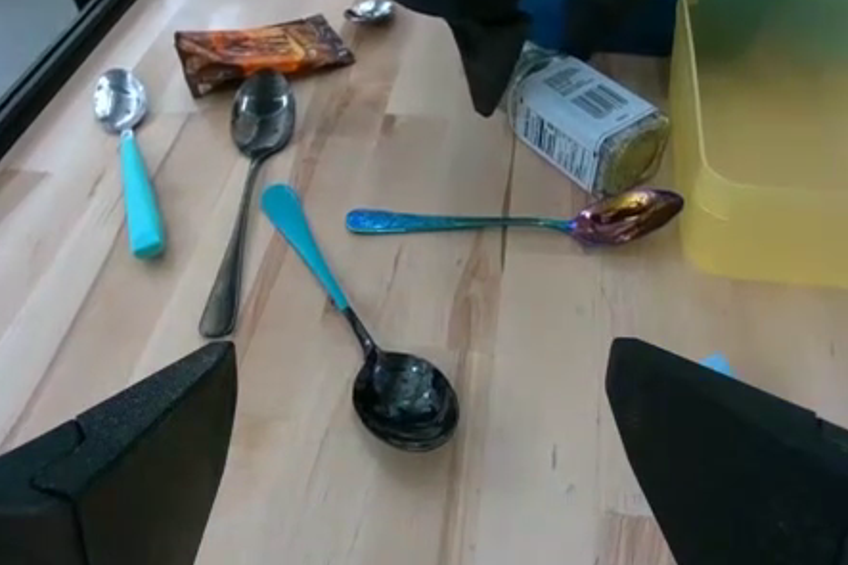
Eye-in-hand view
For a narrow frame that holds only half the photo, right or left, which half should go in so the iridescent spoon located at <626, 215> is included?
Options: right | left
Answer:
right
If detections are sorted by top-left-origin y in ascending order, which comes first, the brown snack packet located at <295, 46> or the iridescent spoon located at <626, 215>?
Options: the iridescent spoon | the brown snack packet
Answer:
the brown snack packet
In a depth map where nearer surfaces are rendered brighter, which of the iridescent spoon located at <626, 215> or the brown snack packet located at <295, 46> would appear brighter?
Options: the iridescent spoon | the brown snack packet
Answer:
the iridescent spoon
Would choosing the brown snack packet located at <295, 46> be an error if the request was for whichever of the brown snack packet located at <295, 46> and the iridescent spoon located at <626, 215> is further right in the image?
Options: yes | no
Answer:
yes
